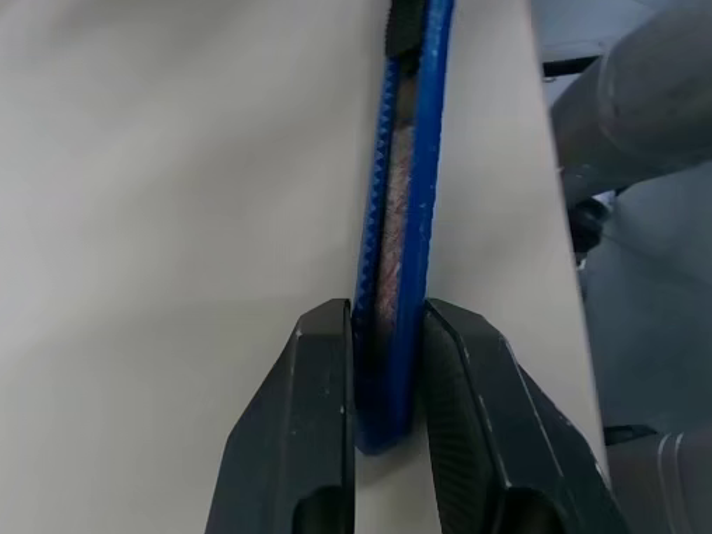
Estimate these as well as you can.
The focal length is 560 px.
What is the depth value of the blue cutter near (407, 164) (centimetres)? 10.1
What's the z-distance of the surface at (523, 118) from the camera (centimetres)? 10.8
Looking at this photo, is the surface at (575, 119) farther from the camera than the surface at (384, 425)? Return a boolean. true
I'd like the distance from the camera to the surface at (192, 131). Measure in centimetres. 11.7
